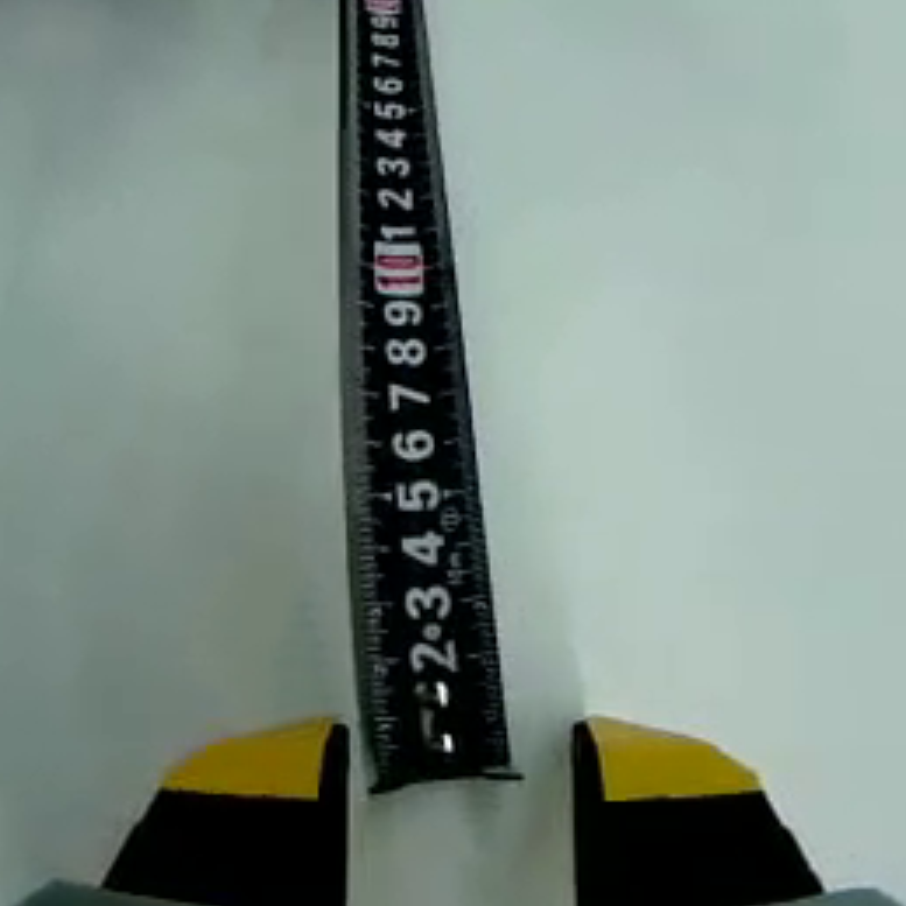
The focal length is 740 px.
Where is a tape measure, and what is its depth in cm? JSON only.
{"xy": [432, 687], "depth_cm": 11.9}
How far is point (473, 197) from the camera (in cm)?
18.1
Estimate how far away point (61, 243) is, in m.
0.173
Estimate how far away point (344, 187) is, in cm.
17.5
